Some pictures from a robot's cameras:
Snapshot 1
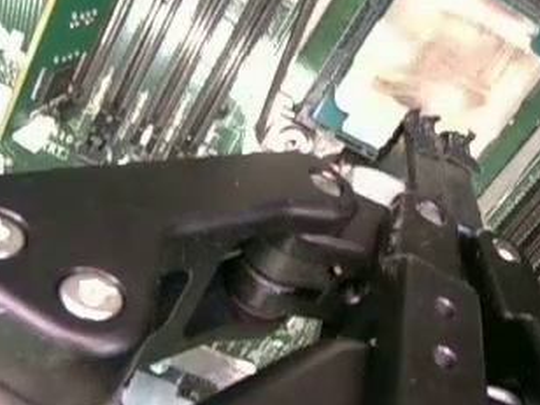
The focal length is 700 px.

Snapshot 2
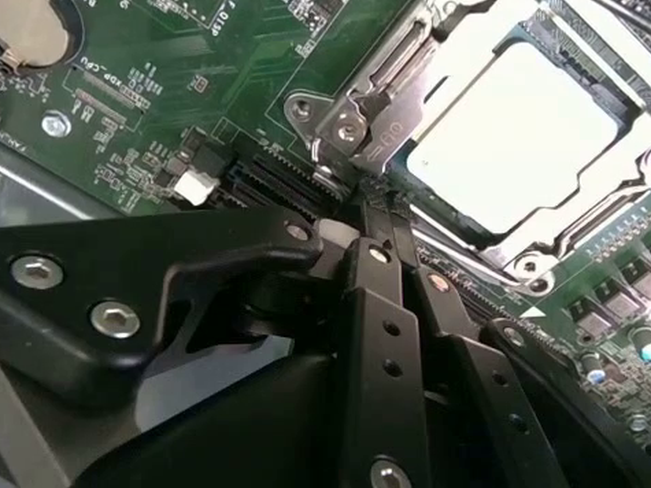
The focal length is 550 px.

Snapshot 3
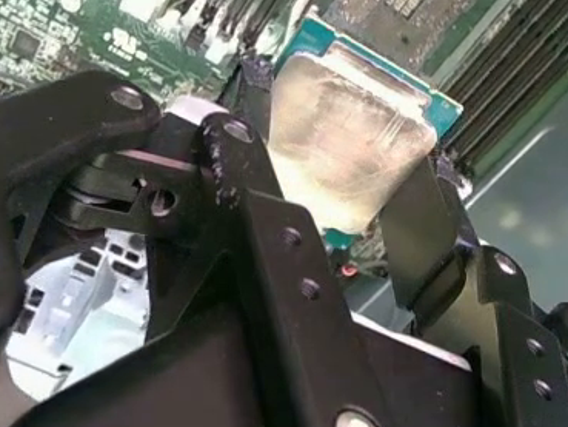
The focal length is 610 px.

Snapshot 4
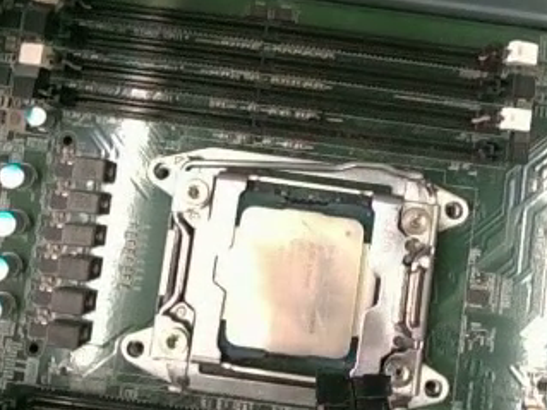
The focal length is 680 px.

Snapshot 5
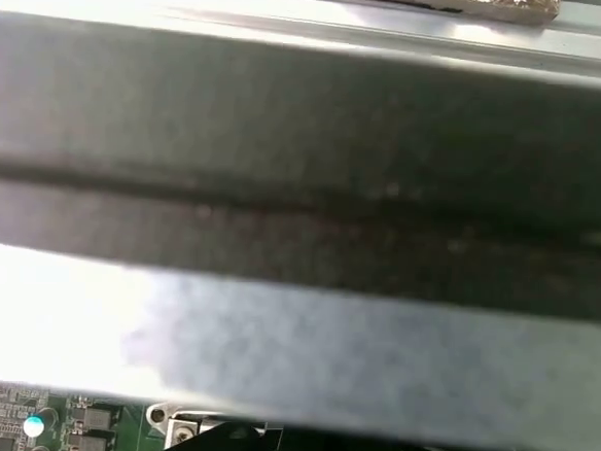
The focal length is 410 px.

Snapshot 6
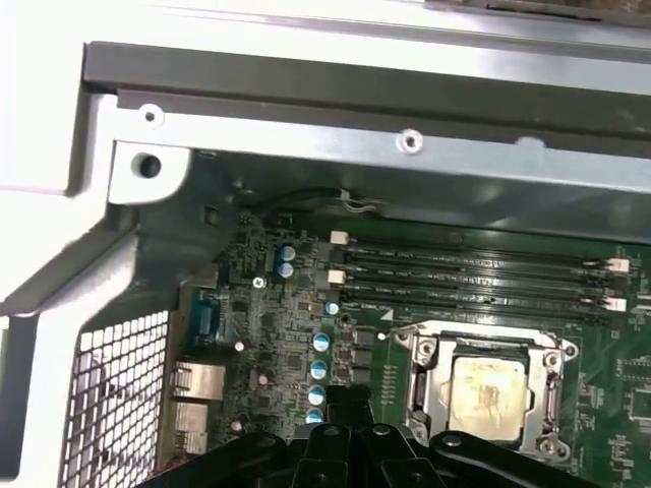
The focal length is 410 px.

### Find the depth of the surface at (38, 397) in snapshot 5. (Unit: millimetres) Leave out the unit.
160

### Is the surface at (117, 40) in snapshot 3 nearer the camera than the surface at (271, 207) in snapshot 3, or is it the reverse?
surface at (271, 207) in snapshot 3

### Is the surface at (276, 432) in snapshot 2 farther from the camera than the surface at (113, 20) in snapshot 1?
no

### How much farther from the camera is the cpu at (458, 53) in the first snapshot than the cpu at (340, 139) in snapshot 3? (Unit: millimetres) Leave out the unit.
27

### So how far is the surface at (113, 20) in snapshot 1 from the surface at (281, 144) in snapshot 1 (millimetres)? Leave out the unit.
51

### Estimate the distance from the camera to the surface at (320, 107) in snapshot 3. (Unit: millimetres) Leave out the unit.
137

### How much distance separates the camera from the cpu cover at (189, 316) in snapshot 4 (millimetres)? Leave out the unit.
216

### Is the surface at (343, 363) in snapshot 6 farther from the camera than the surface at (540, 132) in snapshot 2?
yes

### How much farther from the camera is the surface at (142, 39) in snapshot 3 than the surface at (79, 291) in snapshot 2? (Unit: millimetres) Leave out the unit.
199

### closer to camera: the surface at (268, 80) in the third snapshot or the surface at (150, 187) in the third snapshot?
surface at (150, 187) in the third snapshot

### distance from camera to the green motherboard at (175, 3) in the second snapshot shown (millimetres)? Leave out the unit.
133

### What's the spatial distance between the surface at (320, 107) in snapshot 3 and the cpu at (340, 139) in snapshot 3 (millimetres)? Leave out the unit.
9

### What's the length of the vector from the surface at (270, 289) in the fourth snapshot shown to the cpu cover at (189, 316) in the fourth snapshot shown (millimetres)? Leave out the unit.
27

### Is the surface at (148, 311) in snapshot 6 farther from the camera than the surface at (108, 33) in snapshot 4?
no

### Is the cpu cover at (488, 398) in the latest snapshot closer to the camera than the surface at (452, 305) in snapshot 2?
no

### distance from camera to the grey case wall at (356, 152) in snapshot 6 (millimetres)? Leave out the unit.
77

